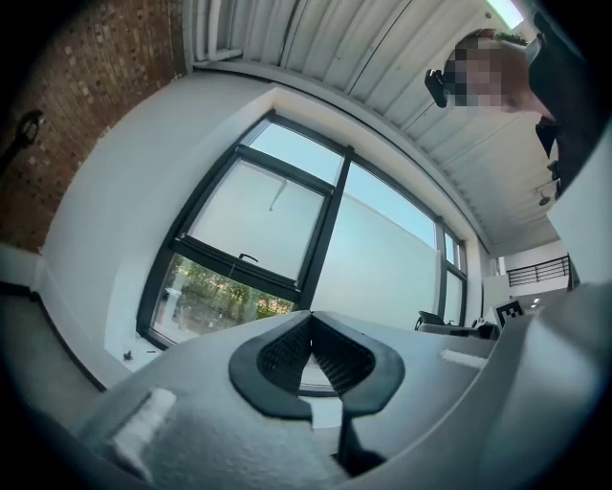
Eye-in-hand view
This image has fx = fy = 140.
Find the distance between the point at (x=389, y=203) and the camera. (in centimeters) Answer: Somewhere near 143.8 cm.
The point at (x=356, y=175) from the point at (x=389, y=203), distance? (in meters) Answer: That's roughly 0.483 m.
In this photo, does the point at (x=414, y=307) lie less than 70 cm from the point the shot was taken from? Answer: No.
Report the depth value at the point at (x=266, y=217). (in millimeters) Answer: I'd say 974 mm.
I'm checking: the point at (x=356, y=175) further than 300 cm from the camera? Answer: No.
